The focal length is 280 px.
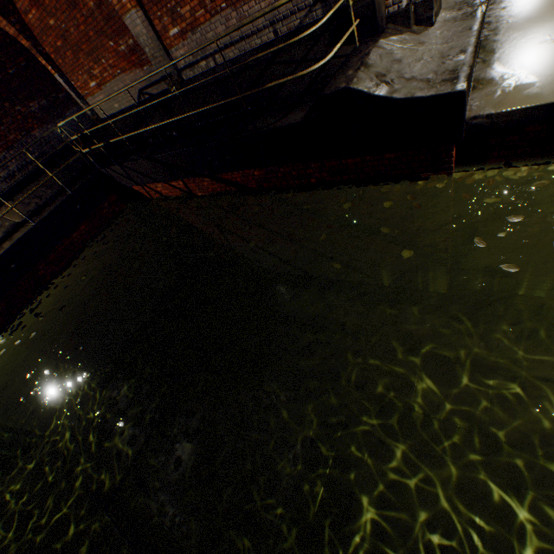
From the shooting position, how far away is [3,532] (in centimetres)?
736

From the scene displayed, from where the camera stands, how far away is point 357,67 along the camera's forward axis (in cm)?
387

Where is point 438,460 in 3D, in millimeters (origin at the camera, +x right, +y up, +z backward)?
(3042, -3466, -5219)

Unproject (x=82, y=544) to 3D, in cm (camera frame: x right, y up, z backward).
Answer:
(-469, -645, -669)

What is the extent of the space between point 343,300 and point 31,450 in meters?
11.4

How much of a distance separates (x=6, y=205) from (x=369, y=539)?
1223 centimetres

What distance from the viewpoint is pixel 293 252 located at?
4.29 metres

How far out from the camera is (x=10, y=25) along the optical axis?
767cm

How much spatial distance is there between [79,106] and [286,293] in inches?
375

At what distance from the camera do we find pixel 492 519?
4.56m

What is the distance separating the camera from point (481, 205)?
436cm

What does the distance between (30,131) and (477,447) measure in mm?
14049

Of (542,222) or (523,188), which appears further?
(542,222)

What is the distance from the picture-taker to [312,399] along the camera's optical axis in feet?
22.3

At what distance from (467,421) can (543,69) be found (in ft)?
18.2

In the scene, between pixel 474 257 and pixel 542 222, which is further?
pixel 474 257

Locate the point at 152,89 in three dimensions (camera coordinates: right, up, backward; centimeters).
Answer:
(-354, 534, -790)

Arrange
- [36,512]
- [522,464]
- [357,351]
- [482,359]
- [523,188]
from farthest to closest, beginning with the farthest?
[36,512] → [357,351] → [482,359] → [522,464] → [523,188]

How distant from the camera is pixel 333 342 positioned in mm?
7219

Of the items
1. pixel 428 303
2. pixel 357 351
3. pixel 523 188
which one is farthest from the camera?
pixel 357 351

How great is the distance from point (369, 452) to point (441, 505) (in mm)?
1357

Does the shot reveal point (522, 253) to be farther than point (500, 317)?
No

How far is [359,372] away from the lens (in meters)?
6.57
